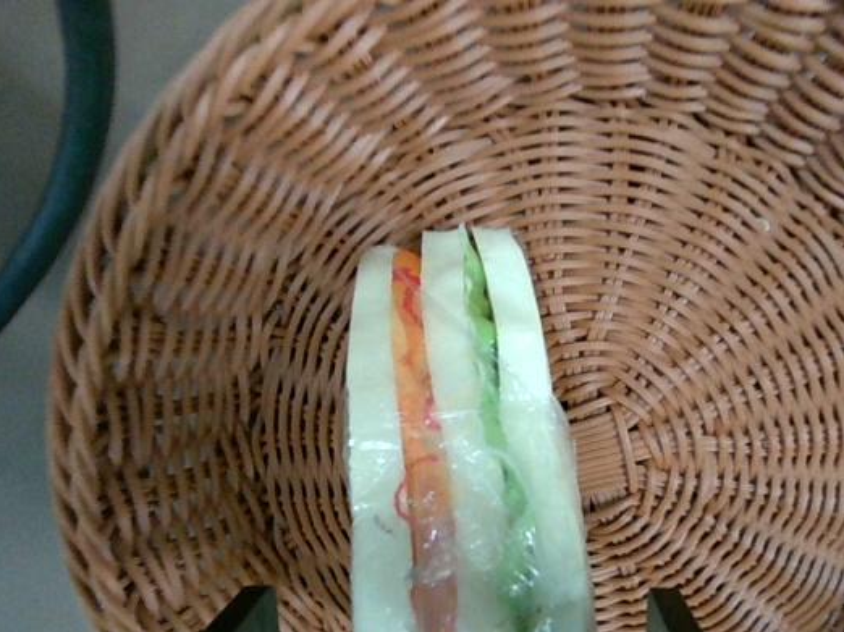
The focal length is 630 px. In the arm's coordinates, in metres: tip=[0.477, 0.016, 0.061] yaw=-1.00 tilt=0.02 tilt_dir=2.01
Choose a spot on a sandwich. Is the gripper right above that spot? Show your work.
Sandwich: pixel (463, 535)
Spot straight below the gripper: (467, 597)
Offset right in the image ≈ 0.002 m
Offset up in the image ≈ 0.029 m
Image right, in the arm's axes = (cos(yaw), sin(yaw)) = (cos(-1.00), sin(-1.00)) = (0.540, -0.841)
Image up, in the arm's axes = (-sin(yaw), cos(yaw)) = (0.841, 0.540)
Move = offset right × image right + offset up × image up = 0.002 × (0.540, -0.841) + 0.029 × (0.841, 0.540) = (0.025, 0.014) m
Target = tip + move = (0.477, 0.016) + (0.025, 0.014) = (0.502, 0.030) m
Distance to move = √(0.025² + 0.014²) = 0.029 m
Lined up (within 0.02 m)? 0.029 ≥ 0.02, so no
